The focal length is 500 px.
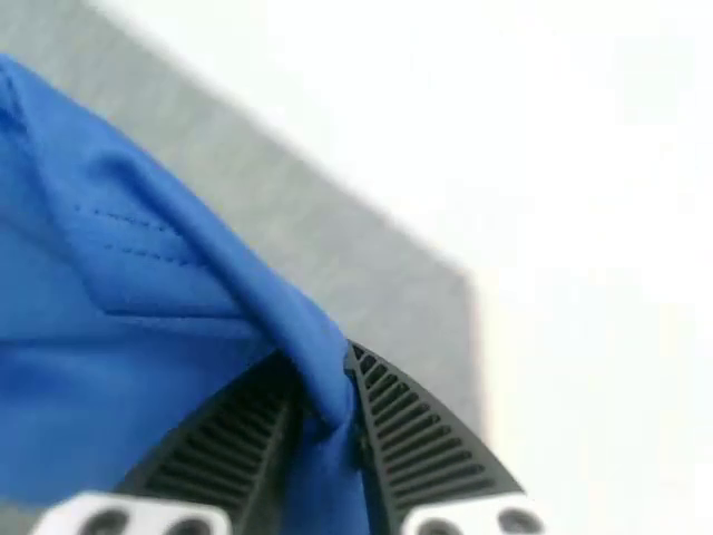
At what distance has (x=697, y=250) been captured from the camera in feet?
1.850

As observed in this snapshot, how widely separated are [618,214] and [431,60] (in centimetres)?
31.1

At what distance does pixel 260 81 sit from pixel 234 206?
5.83 inches

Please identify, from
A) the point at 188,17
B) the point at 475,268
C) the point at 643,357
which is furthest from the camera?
the point at 475,268

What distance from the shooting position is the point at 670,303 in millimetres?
571

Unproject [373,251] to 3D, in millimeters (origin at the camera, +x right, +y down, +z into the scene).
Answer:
(7, -20, 595)

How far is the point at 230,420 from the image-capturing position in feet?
0.321

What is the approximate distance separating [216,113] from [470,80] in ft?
0.857

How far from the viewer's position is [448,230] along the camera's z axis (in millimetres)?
669

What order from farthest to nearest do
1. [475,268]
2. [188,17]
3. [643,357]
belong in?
[475,268] → [643,357] → [188,17]

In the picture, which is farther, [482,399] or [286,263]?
[482,399]

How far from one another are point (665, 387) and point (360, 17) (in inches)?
19.80

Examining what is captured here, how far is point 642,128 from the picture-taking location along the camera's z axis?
0.544 meters

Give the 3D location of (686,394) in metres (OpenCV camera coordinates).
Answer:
(0.341, 0.134, 0.538)

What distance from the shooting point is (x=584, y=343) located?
623 mm

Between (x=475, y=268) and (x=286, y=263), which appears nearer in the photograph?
(x=286, y=263)

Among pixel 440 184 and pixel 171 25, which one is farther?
pixel 440 184

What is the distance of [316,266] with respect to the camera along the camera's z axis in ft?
1.686

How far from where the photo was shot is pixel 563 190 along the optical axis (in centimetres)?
61.1

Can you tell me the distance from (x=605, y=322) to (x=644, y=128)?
22.7cm

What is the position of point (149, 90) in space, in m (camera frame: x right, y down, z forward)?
(-0.198, -0.162, 0.460)

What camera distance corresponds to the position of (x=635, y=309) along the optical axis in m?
0.592

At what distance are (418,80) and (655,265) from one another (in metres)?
0.348
